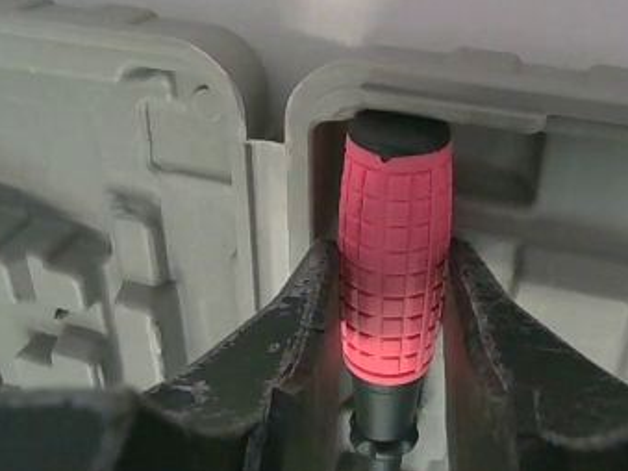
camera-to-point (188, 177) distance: 17.8 centimeters
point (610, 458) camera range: 3.5 centimeters
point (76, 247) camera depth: 20.1 centimeters
